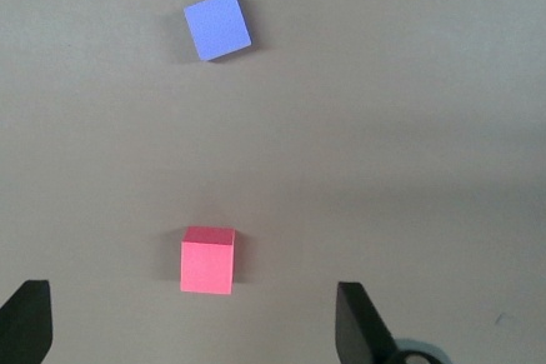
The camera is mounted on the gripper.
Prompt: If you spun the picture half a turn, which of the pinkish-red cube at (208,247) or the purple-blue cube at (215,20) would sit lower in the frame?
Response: the purple-blue cube

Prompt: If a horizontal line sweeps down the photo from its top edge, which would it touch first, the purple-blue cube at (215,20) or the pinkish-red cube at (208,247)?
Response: the purple-blue cube

